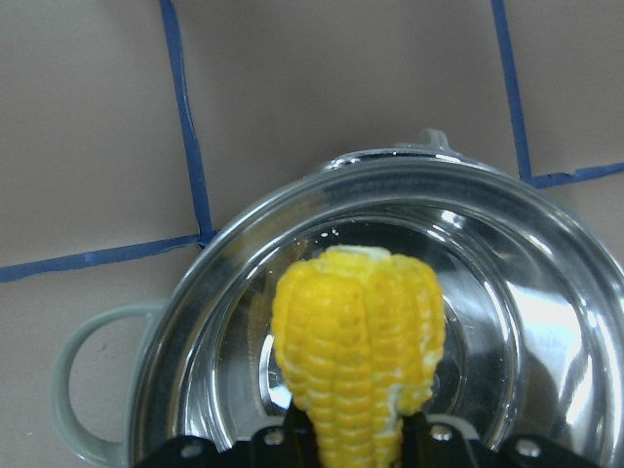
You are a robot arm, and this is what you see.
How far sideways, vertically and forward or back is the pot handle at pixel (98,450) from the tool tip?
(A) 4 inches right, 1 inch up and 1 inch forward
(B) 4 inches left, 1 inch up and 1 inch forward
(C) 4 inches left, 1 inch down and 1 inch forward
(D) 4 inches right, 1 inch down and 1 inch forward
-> C
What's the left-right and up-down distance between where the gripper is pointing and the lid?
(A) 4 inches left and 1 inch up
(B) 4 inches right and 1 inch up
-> B
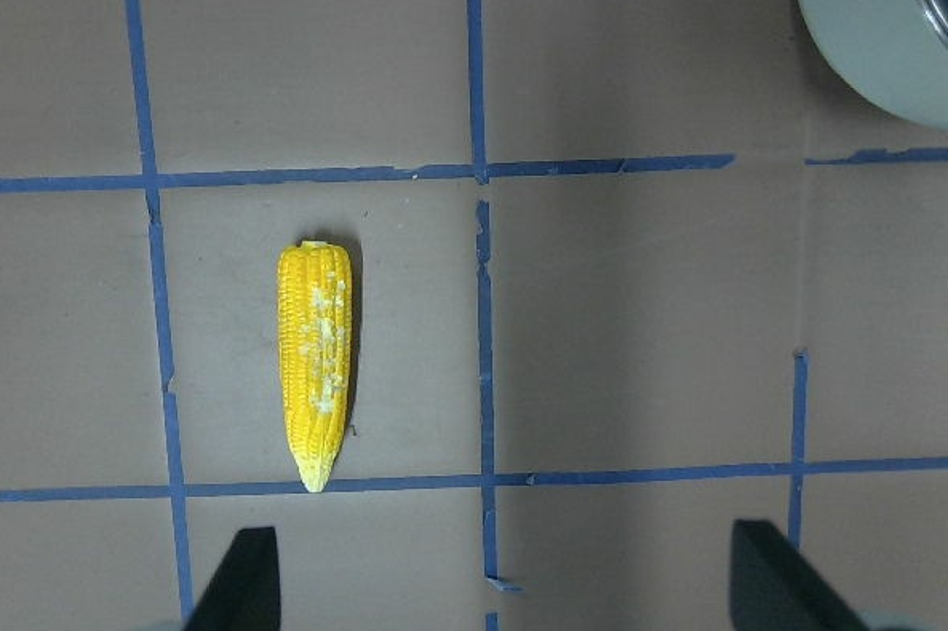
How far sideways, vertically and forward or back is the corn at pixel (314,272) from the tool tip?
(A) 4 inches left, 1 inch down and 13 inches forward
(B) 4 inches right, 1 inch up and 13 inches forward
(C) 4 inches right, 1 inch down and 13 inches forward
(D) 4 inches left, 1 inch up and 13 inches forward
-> D
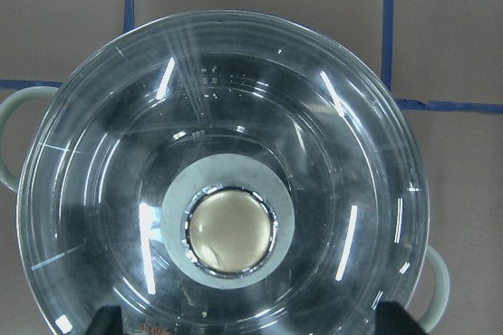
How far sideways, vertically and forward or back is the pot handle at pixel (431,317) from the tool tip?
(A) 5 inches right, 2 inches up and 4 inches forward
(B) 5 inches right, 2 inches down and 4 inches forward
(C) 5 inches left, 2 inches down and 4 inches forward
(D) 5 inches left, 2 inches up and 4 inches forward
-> B
